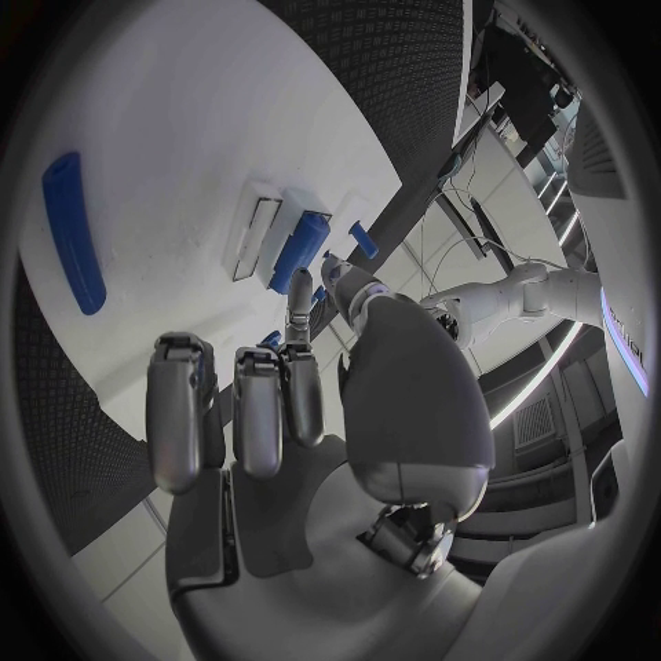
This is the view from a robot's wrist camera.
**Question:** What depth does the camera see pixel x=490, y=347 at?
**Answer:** approximately 113.9cm

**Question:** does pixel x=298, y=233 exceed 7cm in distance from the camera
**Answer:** yes

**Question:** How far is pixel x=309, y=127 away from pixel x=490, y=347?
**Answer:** approximately 172.0cm

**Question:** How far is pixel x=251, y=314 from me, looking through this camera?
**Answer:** approximately 20.3cm

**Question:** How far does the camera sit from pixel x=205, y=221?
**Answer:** approximately 8.0cm

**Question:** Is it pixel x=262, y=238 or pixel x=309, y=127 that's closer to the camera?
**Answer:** pixel x=309, y=127

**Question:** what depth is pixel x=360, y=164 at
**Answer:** approximately 14.2cm

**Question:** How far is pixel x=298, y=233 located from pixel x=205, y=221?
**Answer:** approximately 5.9cm

